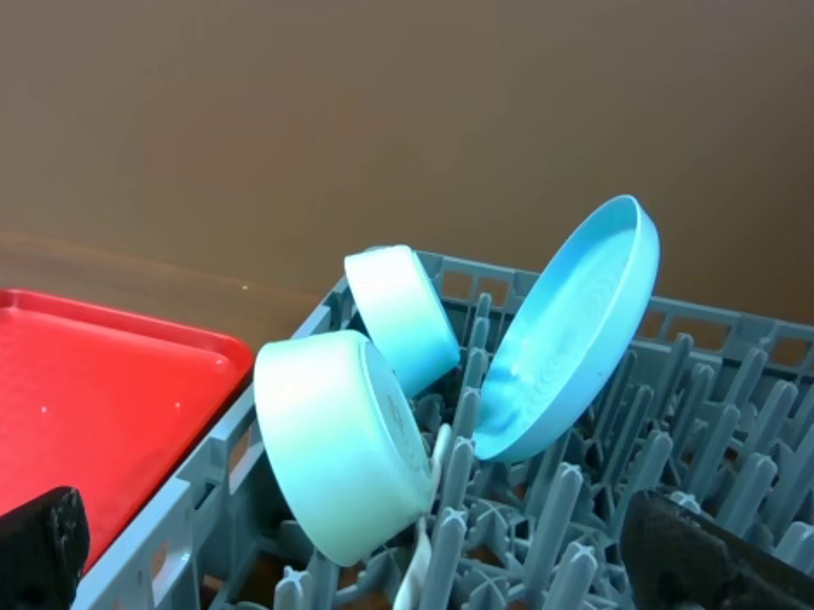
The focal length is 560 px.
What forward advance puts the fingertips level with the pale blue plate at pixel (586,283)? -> 29.5 centimeters
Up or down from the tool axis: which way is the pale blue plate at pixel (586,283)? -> down
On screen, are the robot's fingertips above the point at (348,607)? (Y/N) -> Y
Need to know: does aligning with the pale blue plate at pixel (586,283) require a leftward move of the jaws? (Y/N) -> N
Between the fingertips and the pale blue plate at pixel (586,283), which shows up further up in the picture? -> the pale blue plate at pixel (586,283)
